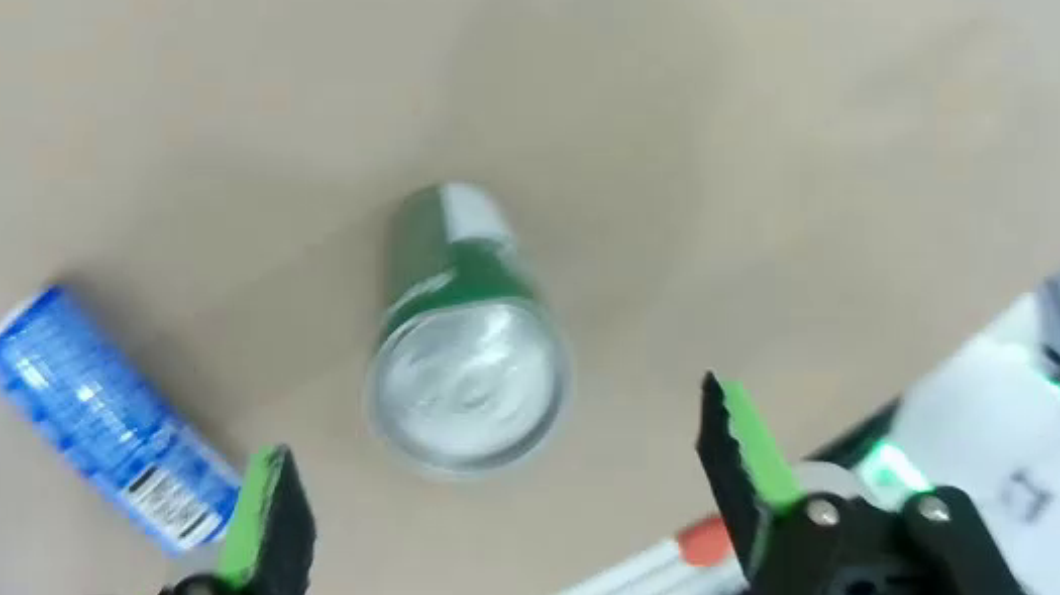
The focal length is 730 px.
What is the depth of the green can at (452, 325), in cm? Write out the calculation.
Actual size ≈ 4.5 cm
Edge pixels: (381, 319), (558, 335)
Apparent size = √((558 − 381)² + (335 − 319)²) = 178 px
Depth = focal length × actual size / apparent size = 730 × 4.5 / 178 = 18.5 cm
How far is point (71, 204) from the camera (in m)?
0.292
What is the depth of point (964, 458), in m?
0.416
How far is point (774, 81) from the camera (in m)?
0.303
